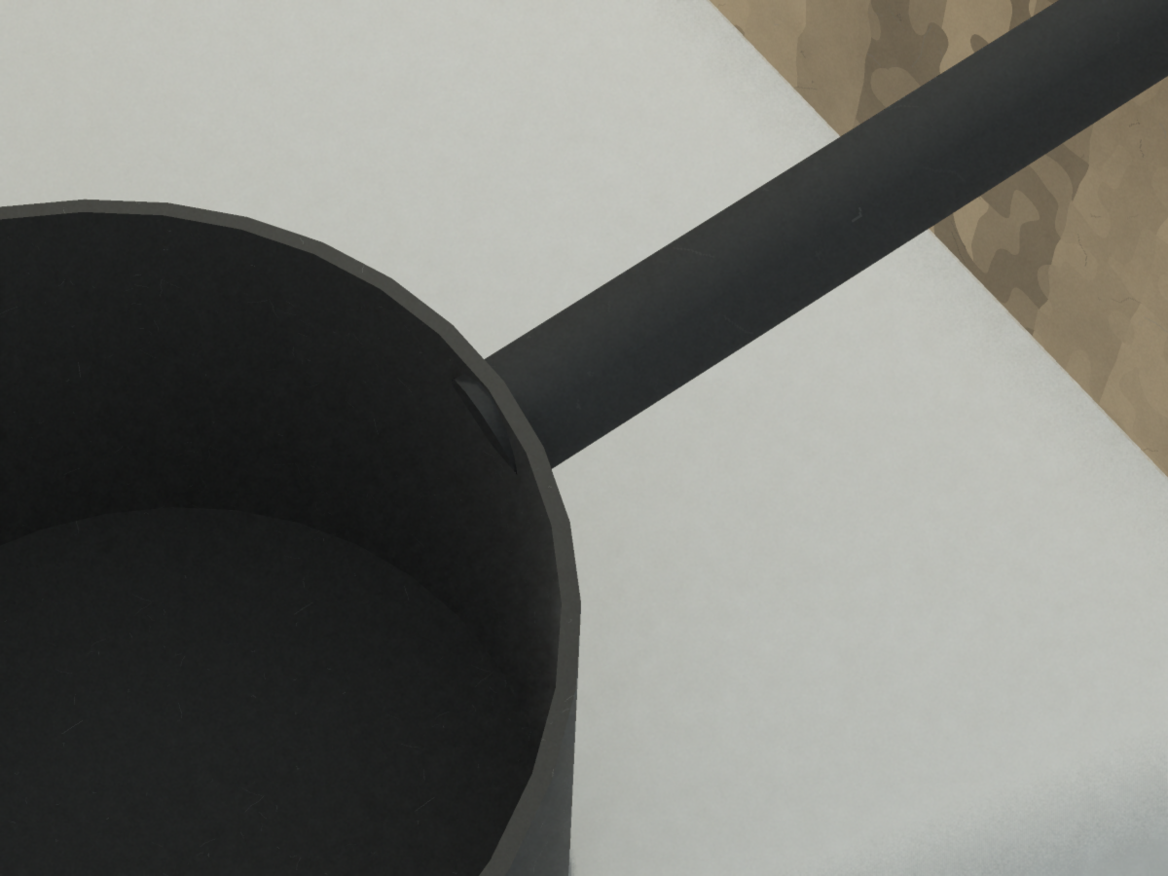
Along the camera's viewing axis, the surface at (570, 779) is 315 millimeters out.
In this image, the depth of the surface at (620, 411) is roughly 330 millimeters.
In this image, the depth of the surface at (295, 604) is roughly 405 millimeters.
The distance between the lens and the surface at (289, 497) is 410 millimeters.
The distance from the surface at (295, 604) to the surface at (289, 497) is 22 millimeters.
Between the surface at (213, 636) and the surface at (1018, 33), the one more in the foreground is the surface at (1018, 33).
